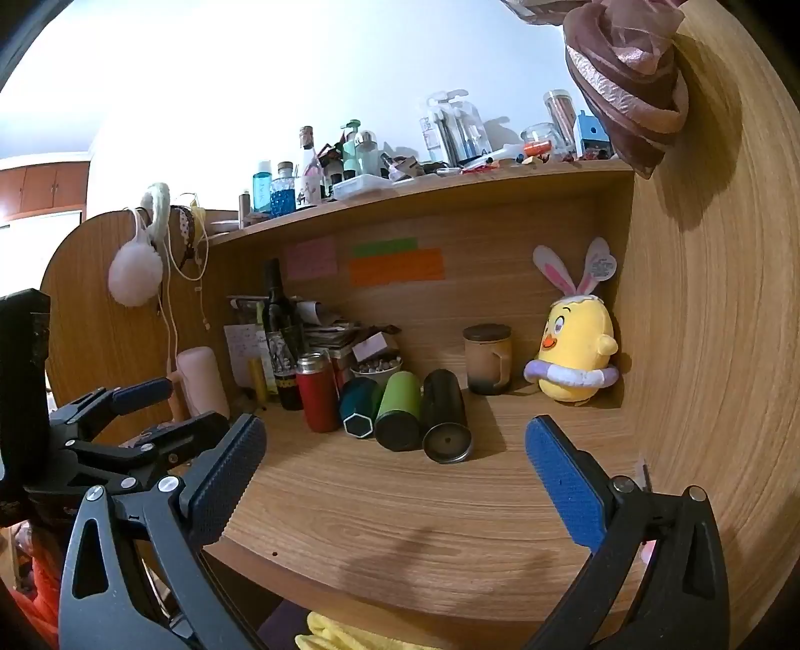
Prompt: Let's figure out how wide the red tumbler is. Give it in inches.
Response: 2.3 in

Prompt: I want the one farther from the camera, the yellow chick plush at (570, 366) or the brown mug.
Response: The brown mug

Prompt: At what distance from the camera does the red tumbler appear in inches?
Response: 18.4 in

